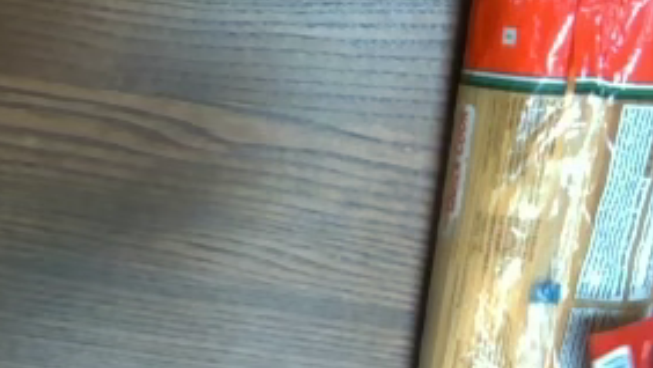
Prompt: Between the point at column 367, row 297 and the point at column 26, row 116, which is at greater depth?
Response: point at column 367, row 297

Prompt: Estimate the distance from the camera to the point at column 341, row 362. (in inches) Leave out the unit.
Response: 12.6

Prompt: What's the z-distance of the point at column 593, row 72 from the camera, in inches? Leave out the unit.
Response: 11.0

